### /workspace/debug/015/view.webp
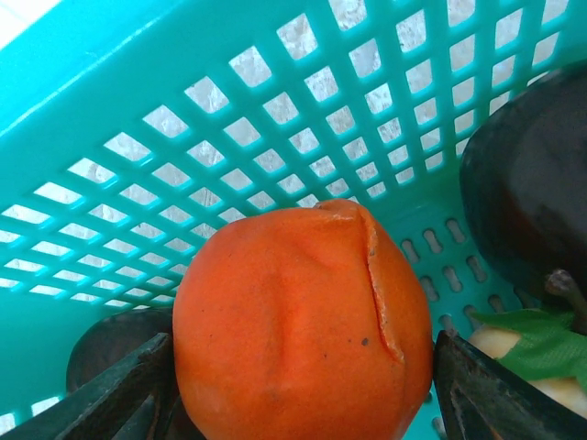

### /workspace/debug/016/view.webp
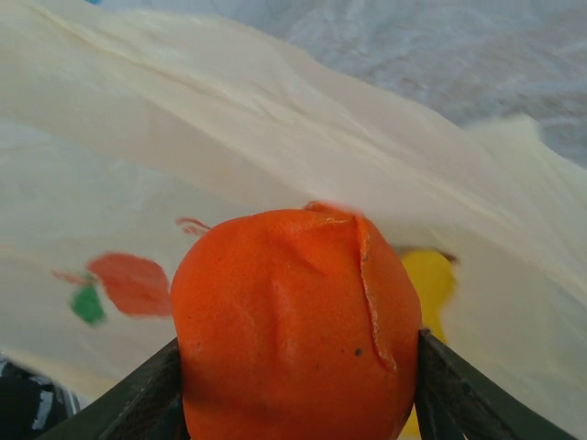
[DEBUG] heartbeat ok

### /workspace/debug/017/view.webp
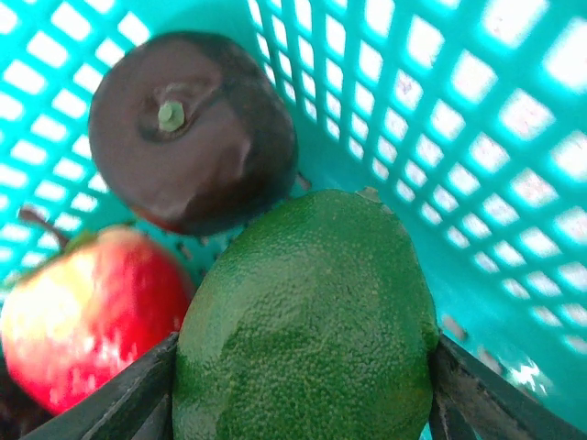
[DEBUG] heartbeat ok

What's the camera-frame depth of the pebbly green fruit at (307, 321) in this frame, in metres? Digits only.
0.070

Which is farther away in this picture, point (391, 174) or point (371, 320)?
point (391, 174)

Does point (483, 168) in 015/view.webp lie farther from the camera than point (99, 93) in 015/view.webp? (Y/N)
Y.

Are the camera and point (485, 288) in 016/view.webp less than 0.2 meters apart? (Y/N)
N.

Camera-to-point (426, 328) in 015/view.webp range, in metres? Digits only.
0.090

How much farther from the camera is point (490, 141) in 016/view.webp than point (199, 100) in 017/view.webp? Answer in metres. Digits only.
0.218

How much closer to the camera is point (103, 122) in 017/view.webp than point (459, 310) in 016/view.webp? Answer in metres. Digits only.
0.162

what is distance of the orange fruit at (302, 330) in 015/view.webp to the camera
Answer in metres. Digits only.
0.080

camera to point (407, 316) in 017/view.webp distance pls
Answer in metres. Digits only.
0.077

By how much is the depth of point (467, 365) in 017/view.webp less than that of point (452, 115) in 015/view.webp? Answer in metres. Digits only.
0.041

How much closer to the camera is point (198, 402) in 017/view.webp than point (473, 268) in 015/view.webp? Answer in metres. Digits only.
0.059

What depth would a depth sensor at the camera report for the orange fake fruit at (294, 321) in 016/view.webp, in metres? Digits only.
0.077

